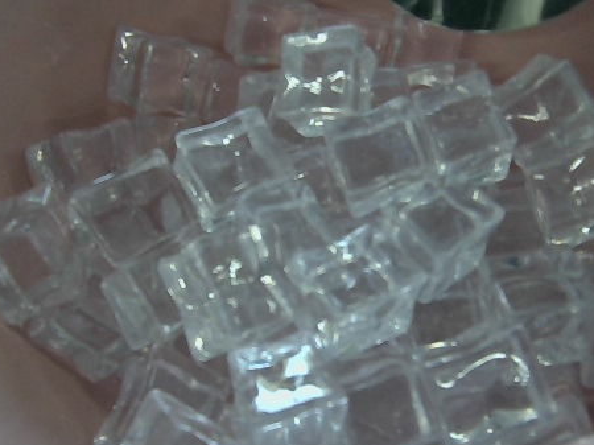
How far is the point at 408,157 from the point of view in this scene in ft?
0.56

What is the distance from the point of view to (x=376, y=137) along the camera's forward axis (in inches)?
6.72

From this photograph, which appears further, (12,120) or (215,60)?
(215,60)

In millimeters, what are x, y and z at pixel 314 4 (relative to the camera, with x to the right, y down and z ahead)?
(6, -73, 209)

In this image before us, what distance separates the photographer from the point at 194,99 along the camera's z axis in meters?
0.21

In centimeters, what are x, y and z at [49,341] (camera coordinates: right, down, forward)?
(-6.2, 3.0, 15.1)

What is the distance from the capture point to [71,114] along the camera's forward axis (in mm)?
196

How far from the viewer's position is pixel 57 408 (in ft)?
0.52

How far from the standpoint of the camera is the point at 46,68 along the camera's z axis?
18.5 cm

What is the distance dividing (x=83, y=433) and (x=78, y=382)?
2.4 cm

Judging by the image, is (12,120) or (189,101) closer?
(12,120)

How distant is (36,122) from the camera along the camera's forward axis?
18.7 centimetres

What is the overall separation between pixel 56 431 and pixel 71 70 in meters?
0.11

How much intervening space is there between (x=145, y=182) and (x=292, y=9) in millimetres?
78

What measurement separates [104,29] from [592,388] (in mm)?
177

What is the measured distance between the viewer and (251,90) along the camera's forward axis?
207 mm

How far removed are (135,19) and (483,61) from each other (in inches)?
4.58

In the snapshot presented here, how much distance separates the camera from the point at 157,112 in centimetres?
20.5

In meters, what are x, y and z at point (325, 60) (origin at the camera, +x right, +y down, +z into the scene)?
(0.009, -0.053, 0.203)
